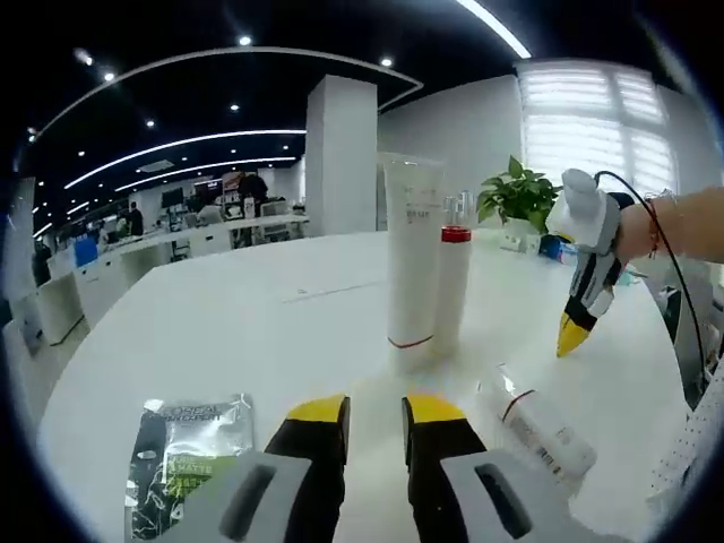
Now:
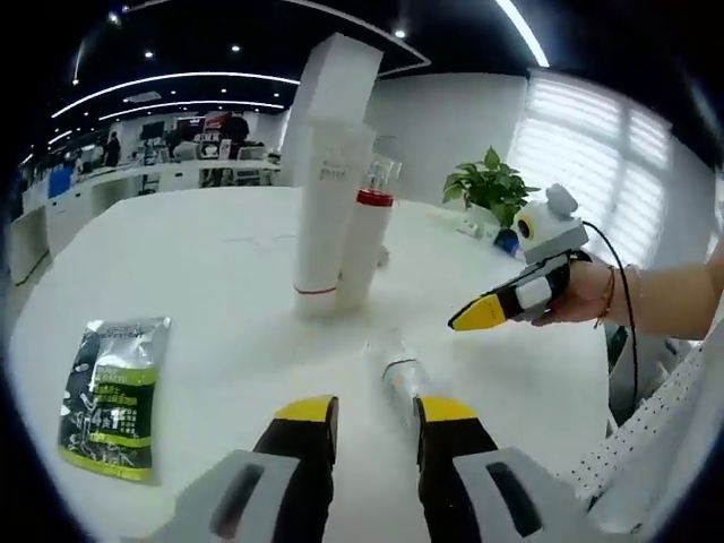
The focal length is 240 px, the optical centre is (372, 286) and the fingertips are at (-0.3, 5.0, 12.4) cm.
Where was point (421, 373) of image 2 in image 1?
[540, 404]
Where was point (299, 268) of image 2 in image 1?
[394, 320]
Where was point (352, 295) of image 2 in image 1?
[445, 339]
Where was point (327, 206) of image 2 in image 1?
[417, 250]
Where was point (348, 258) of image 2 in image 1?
[441, 301]
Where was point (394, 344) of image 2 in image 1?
[505, 380]
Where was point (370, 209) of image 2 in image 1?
[453, 246]
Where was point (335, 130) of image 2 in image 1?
[407, 169]
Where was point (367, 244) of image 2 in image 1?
[455, 283]
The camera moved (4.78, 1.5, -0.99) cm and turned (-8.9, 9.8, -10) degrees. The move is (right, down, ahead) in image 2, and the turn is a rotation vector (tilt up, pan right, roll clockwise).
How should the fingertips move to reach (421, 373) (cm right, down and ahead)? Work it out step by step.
Match in image 1: (540, 404)
Lens distortion: too large to triangulate
Depth: about 16.9 cm
Right of the camera: about 3.6 cm
Down from the camera: about 6.5 cm
Offset = (right, down, depth) - fingertips = (3.6, 6.5, 16.9) - (-0.3, 5.0, 12.4) = (3.9, 1.5, 4.5) cm
Between the fingers? no
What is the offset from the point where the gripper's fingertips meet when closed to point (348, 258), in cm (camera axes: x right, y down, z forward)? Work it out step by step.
Match in image 1: (441, 301)
Lens distortion: small
Without the rotation = (441, 301) rotated by (8.9, -9.8, 10) degrees = (398, 272)
Shift in x = 398 - 348 = 50 px
Pixels from centre = 398 - 372 = 26 px
Depth = (focal length * move right - pixels from centre * move ahead) / shift = (240 * 4.78 - 26 * (-0.99)) / 50 = (1147.2 - (-25.74)) / 50 = 1172.94 / 50 = 23.5 cm
Right of the camera = (x - centre x) * depth / focal length = (348 - 372) * 23.5 / 240 = -2.4 cm
Down from the camera = (y - centre y) * depth / focal length = (258 - 286) * 23.5 / 240 = -2.7 cm
Offset = (right, down, depth) - fingertips = (-2.4, -2.7, 23.5) - (-0.3, 5.0, 12.4) = (-2.1, -7.7, 11.1) cm
Between the fingers? no
